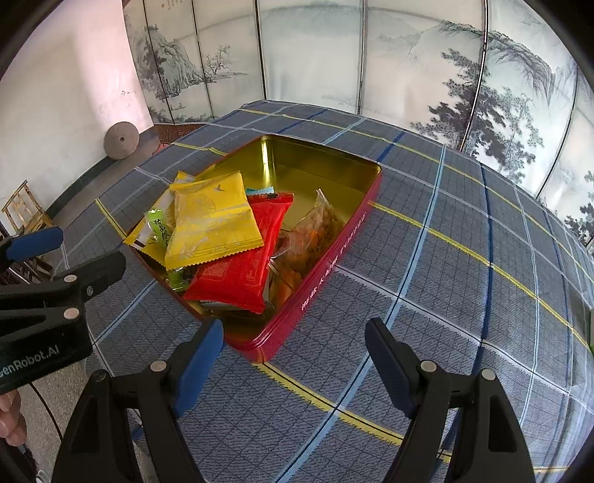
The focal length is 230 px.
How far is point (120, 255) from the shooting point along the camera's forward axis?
0.349 ft

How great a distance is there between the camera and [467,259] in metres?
0.209

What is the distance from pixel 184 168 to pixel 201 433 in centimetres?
37.9

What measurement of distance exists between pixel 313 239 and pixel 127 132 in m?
2.950

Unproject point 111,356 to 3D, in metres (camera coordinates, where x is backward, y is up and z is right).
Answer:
(-0.151, -0.096, -0.174)

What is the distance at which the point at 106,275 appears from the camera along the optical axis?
0.305 ft

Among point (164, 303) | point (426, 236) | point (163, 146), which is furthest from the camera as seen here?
point (163, 146)

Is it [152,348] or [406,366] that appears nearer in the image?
[406,366]

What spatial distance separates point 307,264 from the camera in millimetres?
171

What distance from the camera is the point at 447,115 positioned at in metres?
0.620

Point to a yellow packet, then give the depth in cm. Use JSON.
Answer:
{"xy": [212, 219], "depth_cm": 16.3}

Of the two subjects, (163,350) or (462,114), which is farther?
(462,114)

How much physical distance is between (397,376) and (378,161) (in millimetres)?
346

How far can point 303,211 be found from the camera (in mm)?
261

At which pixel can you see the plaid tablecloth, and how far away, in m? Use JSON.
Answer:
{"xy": [464, 260], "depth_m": 0.209}

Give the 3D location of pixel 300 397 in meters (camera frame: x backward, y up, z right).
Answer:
(-0.144, -0.102, 0.006)

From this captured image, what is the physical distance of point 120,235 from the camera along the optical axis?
253 mm

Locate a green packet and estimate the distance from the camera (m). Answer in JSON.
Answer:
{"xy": [158, 232], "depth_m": 0.168}

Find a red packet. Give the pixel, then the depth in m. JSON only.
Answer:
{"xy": [241, 271], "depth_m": 0.147}

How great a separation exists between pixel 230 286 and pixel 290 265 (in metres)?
0.047

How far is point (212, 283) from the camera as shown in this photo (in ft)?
0.474

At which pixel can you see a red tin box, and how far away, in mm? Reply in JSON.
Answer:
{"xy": [296, 304], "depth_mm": 146}
